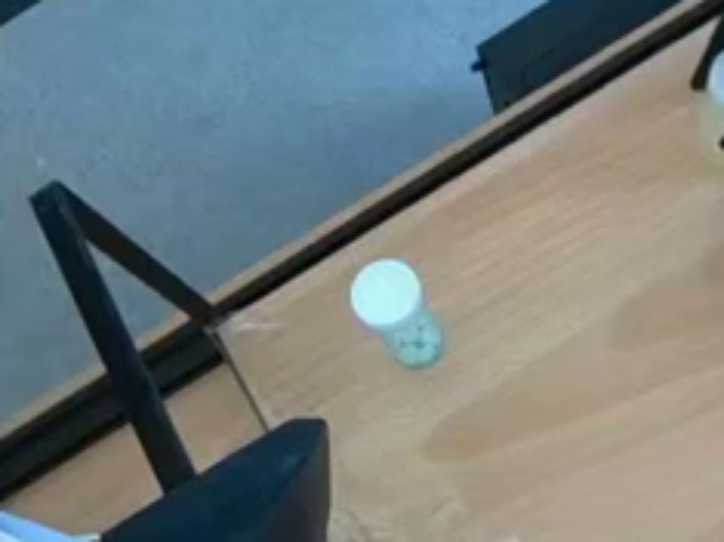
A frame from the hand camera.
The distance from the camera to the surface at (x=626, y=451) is 38.8 centimetres.
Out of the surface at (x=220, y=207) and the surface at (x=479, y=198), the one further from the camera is the surface at (x=220, y=207).
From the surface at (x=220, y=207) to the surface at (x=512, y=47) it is 71.0 centimetres.
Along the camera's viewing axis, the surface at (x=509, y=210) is 44.3 centimetres out.
